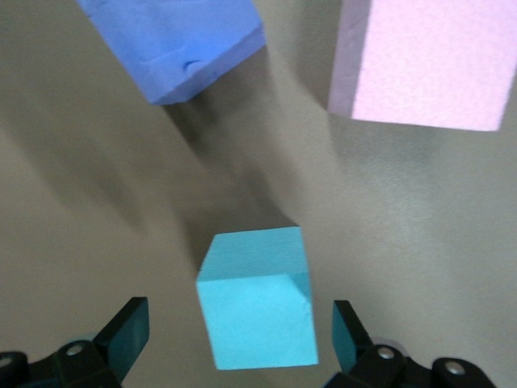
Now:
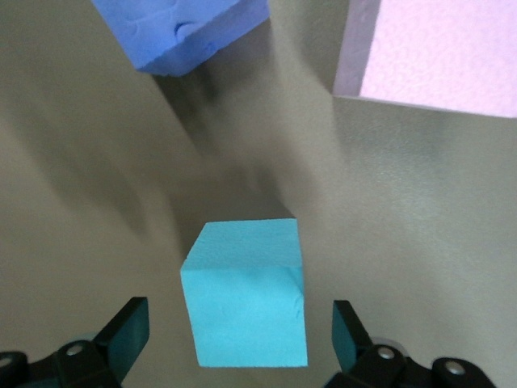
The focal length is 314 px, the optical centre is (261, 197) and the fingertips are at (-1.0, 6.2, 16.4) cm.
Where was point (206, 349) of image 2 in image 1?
[223, 353]
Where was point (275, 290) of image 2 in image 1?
[284, 295]
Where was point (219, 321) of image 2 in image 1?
[233, 326]
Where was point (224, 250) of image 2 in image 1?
[235, 260]
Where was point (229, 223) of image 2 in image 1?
[238, 234]
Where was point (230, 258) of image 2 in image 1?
[241, 267]
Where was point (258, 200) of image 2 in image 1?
[261, 210]
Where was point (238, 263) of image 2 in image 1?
[248, 272]
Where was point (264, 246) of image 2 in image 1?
[271, 254]
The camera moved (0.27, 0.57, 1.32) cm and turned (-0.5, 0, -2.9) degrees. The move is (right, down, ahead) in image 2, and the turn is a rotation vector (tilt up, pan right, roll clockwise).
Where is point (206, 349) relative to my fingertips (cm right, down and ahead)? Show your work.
Match in image 1: (223, 353)
Lens distortion: small
Without the rotation = (223, 353) rotated by (0.5, 0, 2.9) degrees = (215, 347)
Parallax in x = 215 - 206 = 9 px, too small to triangulate
Estimated depth ≈ 15.8 cm
Right of the camera = (x - centre x) × depth / focal length = (206 - 261) × 15.8 / 314 = -2.8 cm
Down from the camera = (y - centre y) × depth / focal length = (349 - 197) × 15.8 / 314 = 7.6 cm
Offset = (right, down, depth) - fingertips = (-2.8, 7.6, 15.8) - (-1.0, 6.2, 16.4) = (-1.8, 1.4, -0.6) cm
Would closing now pinch that exact spot? maybe
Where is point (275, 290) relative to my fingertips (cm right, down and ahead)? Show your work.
Match in image 1: (284, 295)
Lens distortion: small
Without the rotation = (284, 295) rotated by (0.5, 0, 2.9) degrees = (279, 293)
Parallax in x = 279 - 275 = 4 px, too small to triangulate
Estimated depth ≈ 14.4 cm
Right of the camera = (x - centre x) × depth / focal length = (275 - 261) × 14.4 / 314 = 0.6 cm
Down from the camera = (y - centre y) × depth / focal length = (290 - 197) × 14.4 / 314 = 4.3 cm
Offset = (right, down, depth) - fingertips = (0.6, 4.3, 14.4) - (-1.0, 6.2, 16.4) = (1.6, -1.9, -2.0) cm
Would closing now pinch that exact spot? no
